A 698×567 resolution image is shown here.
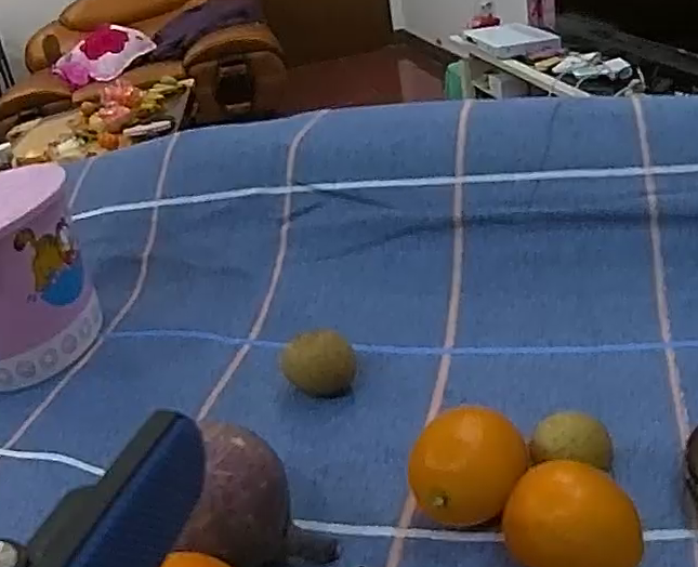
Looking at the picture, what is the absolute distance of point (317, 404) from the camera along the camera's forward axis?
10.22 inches

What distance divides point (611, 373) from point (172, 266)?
23.8cm

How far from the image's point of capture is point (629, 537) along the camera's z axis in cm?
15.7

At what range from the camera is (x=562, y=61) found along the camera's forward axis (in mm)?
1786

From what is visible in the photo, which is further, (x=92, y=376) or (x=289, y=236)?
(x=289, y=236)

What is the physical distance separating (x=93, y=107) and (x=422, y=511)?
2.057 meters

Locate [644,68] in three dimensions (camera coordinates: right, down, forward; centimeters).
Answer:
(76.2, -56.2, 154.6)

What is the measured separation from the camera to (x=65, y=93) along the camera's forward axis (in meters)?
2.980

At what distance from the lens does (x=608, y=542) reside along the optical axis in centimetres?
15.6

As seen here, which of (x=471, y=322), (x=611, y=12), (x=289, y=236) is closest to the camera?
(x=471, y=322)

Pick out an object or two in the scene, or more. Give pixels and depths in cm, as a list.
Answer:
- table [496,247]: 29.9 cm
- oranges [528,501]: 16.8 cm

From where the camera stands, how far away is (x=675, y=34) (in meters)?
1.425

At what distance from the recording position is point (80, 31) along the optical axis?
342.9 cm

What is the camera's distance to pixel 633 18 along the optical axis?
5.156ft

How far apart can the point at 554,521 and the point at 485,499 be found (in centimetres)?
2.5

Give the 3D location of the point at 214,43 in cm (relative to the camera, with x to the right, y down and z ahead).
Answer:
(-69.4, -115.2, 307.9)

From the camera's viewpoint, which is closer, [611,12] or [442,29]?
[611,12]

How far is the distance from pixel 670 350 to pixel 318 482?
0.145 m
